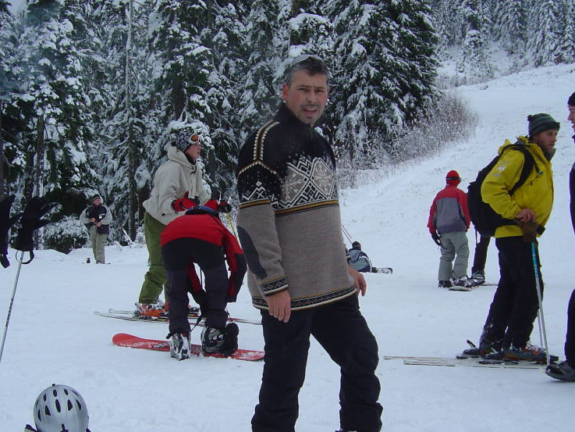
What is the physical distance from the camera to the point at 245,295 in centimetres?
932

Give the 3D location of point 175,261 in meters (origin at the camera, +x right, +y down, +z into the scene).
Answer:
(-1.05, 0.42, 4.97)

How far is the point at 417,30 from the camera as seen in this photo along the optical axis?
1132 inches

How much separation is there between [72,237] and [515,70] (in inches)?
2429

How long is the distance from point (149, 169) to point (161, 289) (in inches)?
756

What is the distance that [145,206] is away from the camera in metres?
6.26

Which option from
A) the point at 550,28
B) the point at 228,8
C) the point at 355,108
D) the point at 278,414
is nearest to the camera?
the point at 278,414

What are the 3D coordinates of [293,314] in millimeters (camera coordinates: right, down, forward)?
(29, 472, 2587)

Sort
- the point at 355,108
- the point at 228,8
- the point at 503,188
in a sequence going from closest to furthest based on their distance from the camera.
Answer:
1. the point at 503,188
2. the point at 228,8
3. the point at 355,108

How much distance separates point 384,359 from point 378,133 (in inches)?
927

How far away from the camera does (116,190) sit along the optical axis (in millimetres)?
27822

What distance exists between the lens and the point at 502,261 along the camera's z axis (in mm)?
4732

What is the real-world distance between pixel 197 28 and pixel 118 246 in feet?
32.7

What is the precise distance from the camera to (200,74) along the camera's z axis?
21.6 m

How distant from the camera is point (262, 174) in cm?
254

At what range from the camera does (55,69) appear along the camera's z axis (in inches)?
792

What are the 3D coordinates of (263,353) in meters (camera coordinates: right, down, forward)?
(-0.23, 1.28, 4.99)

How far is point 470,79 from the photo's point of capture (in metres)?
67.1

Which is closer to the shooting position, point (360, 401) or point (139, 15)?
point (360, 401)

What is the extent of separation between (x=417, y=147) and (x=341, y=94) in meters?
6.48

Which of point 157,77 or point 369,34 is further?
point 369,34

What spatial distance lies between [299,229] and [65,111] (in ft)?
68.7

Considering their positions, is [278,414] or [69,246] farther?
[69,246]
